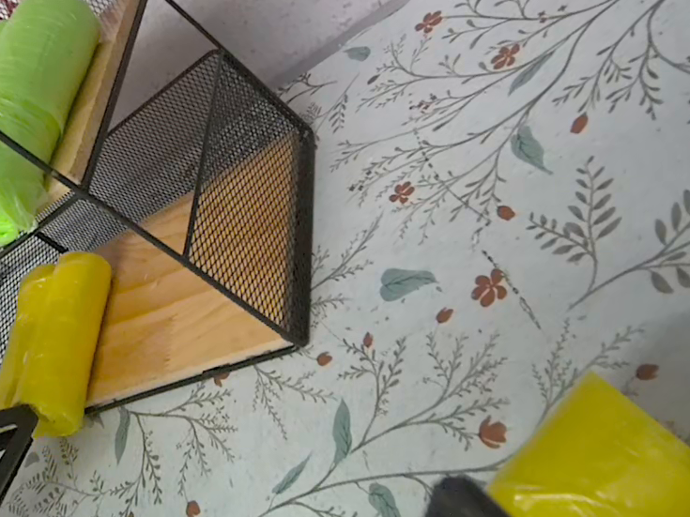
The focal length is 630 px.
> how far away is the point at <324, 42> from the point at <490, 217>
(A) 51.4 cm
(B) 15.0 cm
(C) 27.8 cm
C
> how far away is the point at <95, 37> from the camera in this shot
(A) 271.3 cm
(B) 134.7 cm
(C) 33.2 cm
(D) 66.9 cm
C
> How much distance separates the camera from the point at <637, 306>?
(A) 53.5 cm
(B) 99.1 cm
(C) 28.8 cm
C
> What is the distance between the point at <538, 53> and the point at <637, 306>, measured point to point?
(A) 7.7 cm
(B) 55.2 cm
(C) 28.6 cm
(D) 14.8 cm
D
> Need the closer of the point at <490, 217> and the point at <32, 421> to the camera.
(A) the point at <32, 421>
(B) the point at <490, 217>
B
